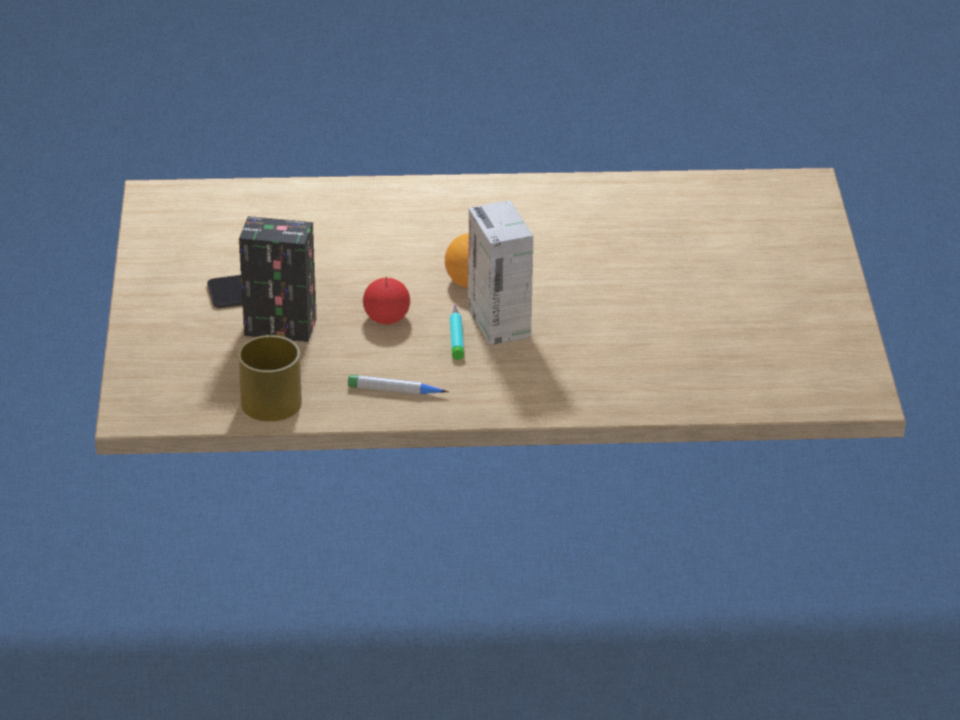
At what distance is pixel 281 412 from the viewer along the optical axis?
348.9 cm

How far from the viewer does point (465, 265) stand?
3.698 meters

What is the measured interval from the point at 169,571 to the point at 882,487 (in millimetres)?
1247

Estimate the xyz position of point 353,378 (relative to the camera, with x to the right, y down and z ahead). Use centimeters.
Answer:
(-17.0, 2.5, 354.5)

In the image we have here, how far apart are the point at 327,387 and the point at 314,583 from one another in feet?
2.956

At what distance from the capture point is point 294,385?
3481mm

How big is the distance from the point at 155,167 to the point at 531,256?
2.013 meters

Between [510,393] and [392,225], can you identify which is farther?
[392,225]

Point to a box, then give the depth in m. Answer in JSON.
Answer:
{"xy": [278, 278], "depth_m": 3.581}

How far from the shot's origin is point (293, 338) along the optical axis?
3.638 m

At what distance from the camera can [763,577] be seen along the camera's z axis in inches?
173.60

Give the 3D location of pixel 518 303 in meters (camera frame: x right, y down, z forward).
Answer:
(0.053, -0.078, 3.609)

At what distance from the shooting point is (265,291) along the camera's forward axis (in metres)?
3.597

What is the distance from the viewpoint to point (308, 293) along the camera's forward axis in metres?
3.601

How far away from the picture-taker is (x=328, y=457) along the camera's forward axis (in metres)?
4.659

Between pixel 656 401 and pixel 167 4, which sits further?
pixel 167 4

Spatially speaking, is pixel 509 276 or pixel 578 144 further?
pixel 578 144

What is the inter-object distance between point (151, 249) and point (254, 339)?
1.266 feet
